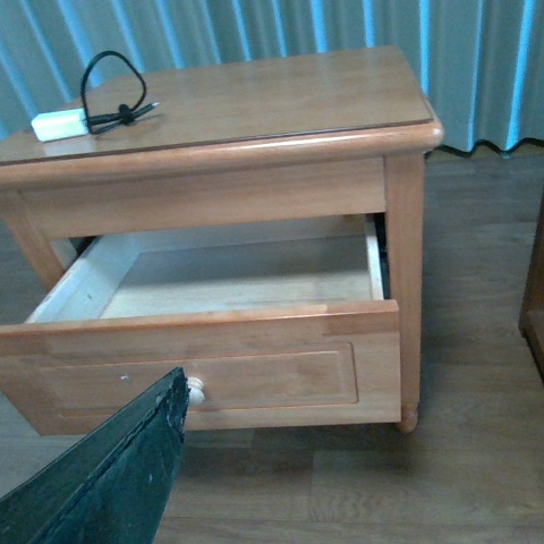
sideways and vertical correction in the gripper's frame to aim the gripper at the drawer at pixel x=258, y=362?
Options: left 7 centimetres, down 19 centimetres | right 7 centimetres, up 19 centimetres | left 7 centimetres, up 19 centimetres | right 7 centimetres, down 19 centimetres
left 7 centimetres, down 19 centimetres
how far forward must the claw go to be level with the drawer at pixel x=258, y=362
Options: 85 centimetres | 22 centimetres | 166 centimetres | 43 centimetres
22 centimetres
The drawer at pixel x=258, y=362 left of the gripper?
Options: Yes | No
Yes
